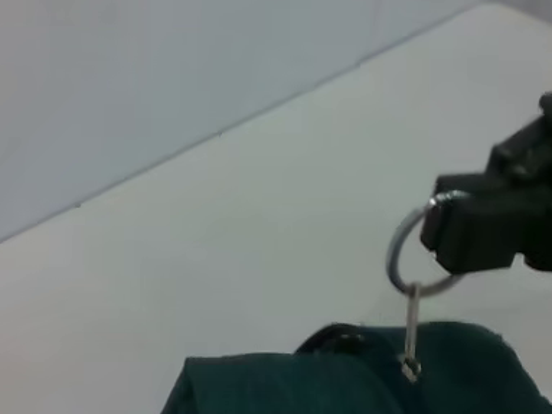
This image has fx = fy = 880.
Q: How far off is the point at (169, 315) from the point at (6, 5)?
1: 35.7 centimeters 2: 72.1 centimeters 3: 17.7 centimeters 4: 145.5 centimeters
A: 3
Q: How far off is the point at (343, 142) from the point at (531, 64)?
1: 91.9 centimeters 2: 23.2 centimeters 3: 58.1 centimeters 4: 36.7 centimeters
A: 2
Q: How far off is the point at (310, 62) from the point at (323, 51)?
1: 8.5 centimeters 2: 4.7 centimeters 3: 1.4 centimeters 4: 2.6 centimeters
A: 3
